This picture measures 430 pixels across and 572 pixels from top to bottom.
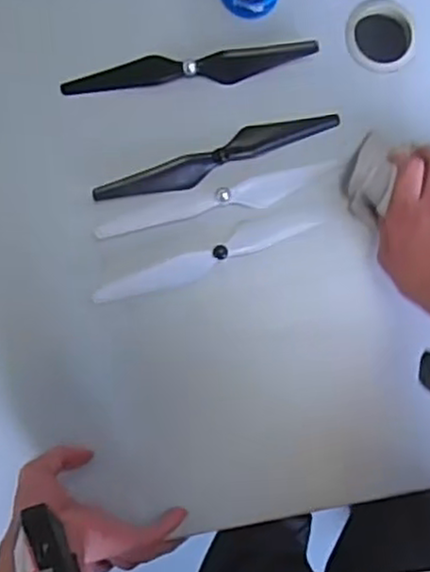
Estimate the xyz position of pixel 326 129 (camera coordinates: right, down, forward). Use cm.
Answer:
(10.6, -14.8, 65.7)

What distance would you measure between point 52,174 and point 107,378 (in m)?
0.188

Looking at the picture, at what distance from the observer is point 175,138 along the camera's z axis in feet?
2.118

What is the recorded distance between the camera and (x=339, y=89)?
0.656 meters

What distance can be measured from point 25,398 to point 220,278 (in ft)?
0.678

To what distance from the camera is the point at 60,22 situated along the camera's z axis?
0.645 metres

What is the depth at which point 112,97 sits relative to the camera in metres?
0.643

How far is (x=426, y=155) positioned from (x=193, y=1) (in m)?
0.258

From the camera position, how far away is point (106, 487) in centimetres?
64.6

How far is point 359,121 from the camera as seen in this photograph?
656 millimetres

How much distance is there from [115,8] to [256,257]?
0.264 m

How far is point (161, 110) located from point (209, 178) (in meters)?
0.077

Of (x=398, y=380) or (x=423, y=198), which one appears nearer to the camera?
(x=423, y=198)

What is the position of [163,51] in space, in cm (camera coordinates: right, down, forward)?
(-4.7, -21.7, 65.0)

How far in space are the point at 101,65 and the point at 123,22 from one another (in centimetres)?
4.6

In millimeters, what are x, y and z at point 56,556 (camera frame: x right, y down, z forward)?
(-100, 170, 450)

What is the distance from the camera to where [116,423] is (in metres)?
0.647

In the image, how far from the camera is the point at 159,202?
63.6 cm

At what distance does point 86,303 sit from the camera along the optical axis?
625mm
